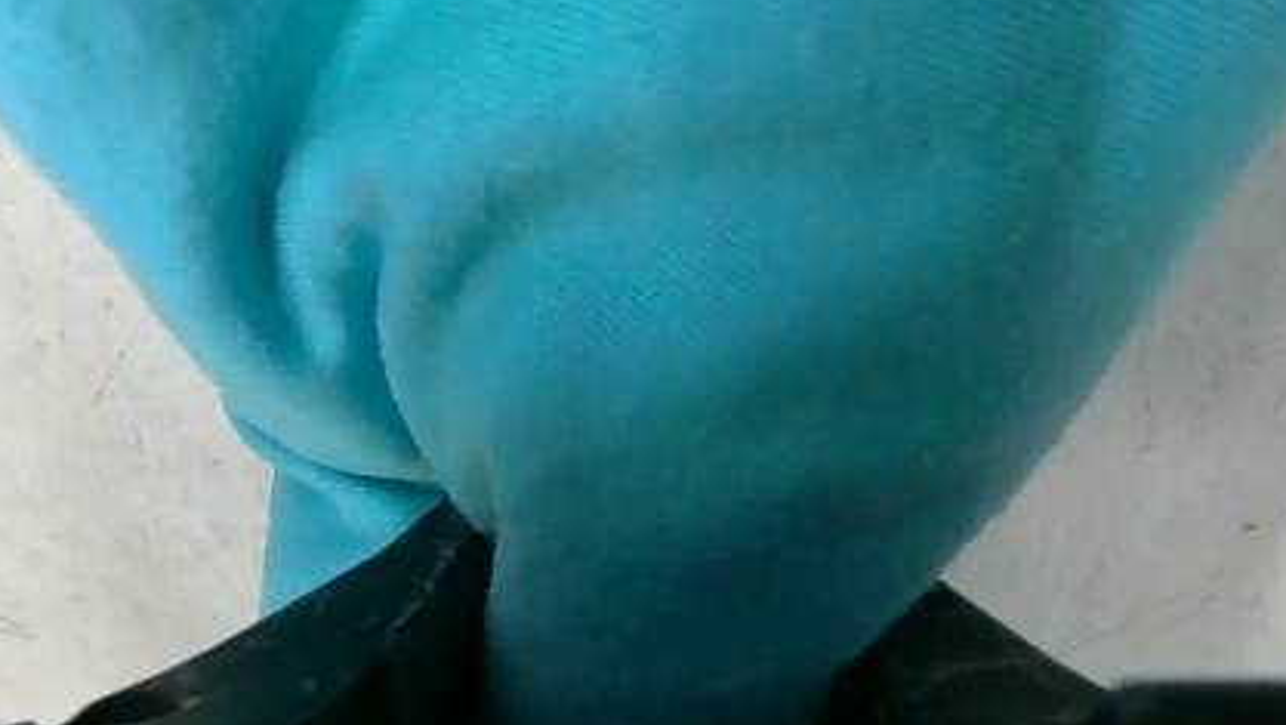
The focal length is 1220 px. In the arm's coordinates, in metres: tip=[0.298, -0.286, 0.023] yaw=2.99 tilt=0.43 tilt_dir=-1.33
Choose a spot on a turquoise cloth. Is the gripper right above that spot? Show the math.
Turquoise cloth: pixel (652, 66)
Going straight down, the gripper lands at: (664, 493)
Offset right in the picture ≈ 0.010 m
Offset up in the picture ≈ 0.063 m
Picture right, in the arm's axes = (cos(yaw), sin(yaw)) = (cos(2.99), sin(2.99)) = (-0.989, 0.151)
Picture up, in the arm's axes = (-sin(yaw), cos(yaw)) = (-0.151, -0.989)
Move = offset right × picture right + offset up × picture up = 0.010 × (-0.989, 0.151) + 0.063 × (-0.151, -0.989) = (-0.019, -0.061) m
New position = tip + move = (0.298, -0.286) + (-0.019, -0.061) = (0.279, -0.347) m
Length of the move = √((-0.019)² + (-0.061)²) = 0.064 m
Lined up (within 0.02 m)? 0.064 ≥ 0.02, so no
